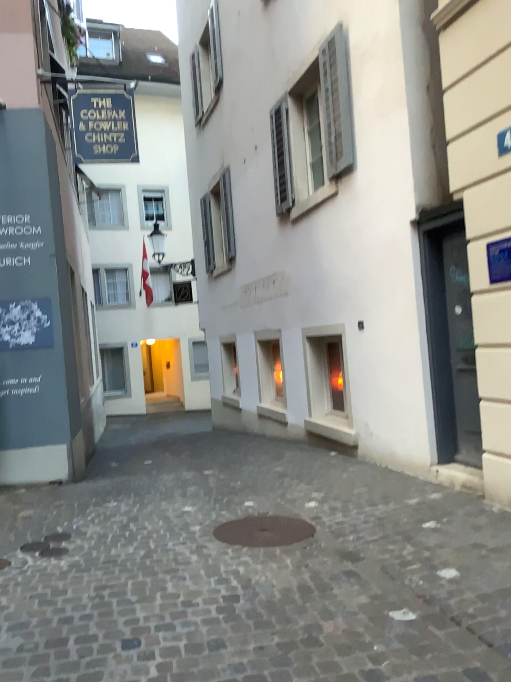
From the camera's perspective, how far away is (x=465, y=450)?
15.0 feet

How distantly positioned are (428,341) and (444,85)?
1.98 meters

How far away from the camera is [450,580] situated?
2.82 meters

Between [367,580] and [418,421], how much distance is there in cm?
217

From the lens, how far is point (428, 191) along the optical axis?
4.52 meters

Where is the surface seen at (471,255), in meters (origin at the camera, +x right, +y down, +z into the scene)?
(1.54, -0.55, 4.01)

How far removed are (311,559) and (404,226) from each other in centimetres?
290

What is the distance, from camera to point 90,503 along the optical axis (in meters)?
4.61

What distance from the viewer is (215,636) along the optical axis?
2.40 m

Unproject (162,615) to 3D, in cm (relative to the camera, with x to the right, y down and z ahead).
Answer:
(-42, 129, 259)

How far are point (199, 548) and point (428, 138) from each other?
3447mm

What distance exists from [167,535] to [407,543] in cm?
153

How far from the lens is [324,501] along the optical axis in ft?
14.6

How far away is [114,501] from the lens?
4676mm

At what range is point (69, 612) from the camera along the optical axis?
8.64 feet

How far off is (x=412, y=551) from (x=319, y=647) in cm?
112

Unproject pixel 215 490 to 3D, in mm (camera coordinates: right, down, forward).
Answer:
(-342, 1380, 4973)

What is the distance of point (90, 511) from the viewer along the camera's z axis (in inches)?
171
